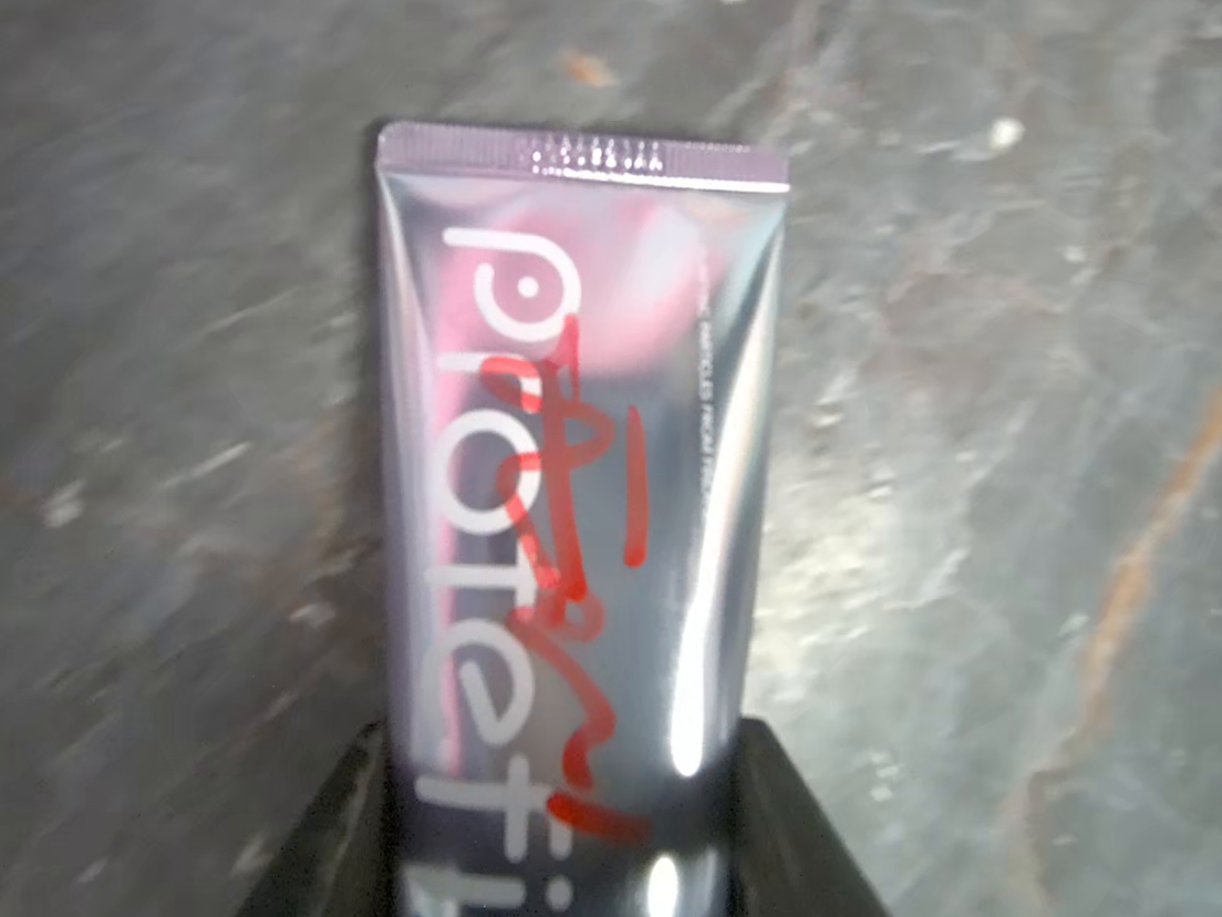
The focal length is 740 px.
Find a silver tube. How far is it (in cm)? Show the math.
Pixel: (580, 259)
Edge pixels: (387, 582), (754, 582)
Span in pixels = 754 - 387 = 367 px
Real span ≈ 4.8 cm
Distance = focal length · real span / span in pixels = 740 · 4.8 / 367 = 9.7 cm
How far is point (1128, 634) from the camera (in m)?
0.12
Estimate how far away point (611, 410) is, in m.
0.10
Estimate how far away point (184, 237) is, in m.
0.09
